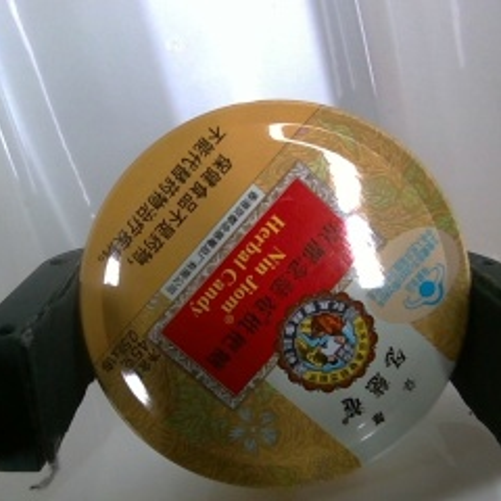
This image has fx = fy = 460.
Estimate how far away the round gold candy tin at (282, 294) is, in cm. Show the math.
Actual size ≈ 6.8 cm
Opposite edges: (82, 294), (466, 294)
Size in pixels = 466 − 82 = 384 px
Distance from the camera = focal length × actual size ÷ size in pixels = 460 × 6.8 ÷ 384 = 8.1 cm
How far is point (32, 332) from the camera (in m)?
0.067
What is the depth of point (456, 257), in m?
0.080
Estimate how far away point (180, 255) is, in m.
0.077
